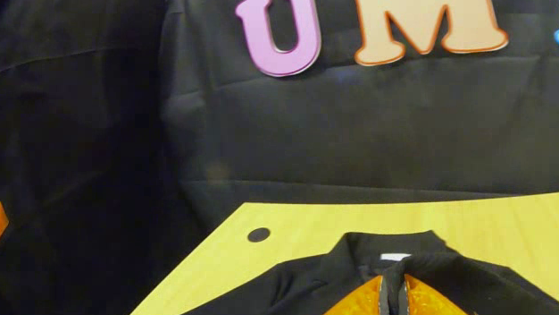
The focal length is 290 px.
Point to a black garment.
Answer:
[321,310]

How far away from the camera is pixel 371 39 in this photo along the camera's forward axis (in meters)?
0.624

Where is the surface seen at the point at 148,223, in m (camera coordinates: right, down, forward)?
(-0.533, 0.261, 1.038)

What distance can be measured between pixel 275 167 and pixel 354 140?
279mm

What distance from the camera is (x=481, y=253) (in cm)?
35.6

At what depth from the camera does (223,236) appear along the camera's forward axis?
0.677 m

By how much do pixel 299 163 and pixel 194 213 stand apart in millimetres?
618

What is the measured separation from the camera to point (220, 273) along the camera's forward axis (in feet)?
1.738

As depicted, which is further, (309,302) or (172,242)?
(172,242)

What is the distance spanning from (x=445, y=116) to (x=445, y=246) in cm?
36.8

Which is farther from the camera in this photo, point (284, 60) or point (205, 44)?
point (205, 44)

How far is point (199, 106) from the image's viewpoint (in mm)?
1001

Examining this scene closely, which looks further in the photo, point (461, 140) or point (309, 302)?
point (461, 140)

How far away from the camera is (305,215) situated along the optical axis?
2.212 ft

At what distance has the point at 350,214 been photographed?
0.616 metres

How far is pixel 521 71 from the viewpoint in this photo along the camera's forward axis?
444mm

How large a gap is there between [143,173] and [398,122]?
0.909 m

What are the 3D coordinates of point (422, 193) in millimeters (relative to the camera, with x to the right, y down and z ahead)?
(360, 103, 675)
